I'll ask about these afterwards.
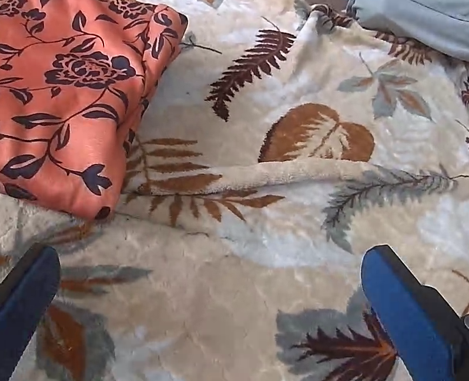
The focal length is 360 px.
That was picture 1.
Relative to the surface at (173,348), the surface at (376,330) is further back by 4.5 cm.
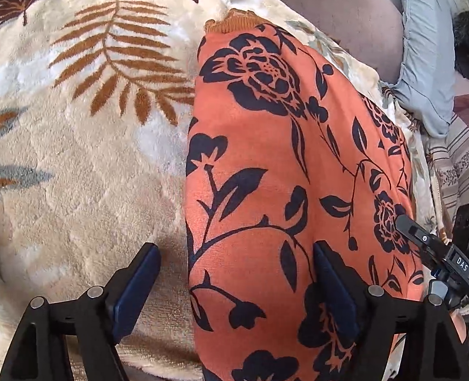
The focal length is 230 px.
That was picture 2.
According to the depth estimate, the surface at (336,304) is 7.6 cm from the camera.
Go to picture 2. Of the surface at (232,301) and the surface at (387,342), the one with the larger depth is the surface at (232,301).
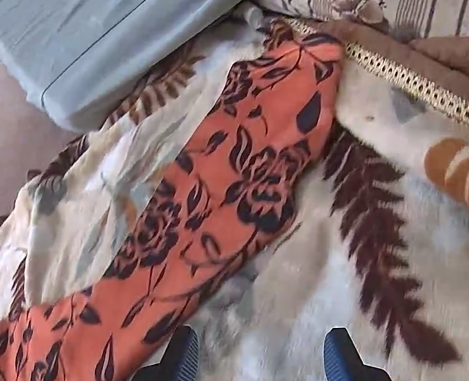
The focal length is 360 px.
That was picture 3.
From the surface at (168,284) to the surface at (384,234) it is 13.1 cm.
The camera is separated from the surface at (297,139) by 24.0 cm.
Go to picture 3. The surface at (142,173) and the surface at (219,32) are 20.3 cm apart.
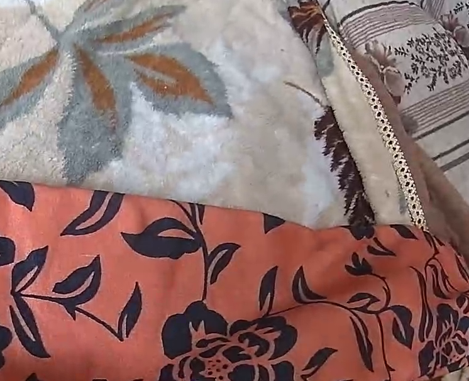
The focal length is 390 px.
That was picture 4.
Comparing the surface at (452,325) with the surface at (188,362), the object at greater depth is the surface at (452,325).
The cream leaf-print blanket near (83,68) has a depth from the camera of 20.7 cm.
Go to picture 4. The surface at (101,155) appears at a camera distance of 19.1 cm.
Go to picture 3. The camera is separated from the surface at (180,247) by 23.7 cm.
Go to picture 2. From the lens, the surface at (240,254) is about 7.7 cm away.
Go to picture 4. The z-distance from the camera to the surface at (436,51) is 35.4 cm.
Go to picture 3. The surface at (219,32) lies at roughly 41.0 cm from the camera.
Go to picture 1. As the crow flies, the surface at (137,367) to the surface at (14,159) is 15.9 cm.
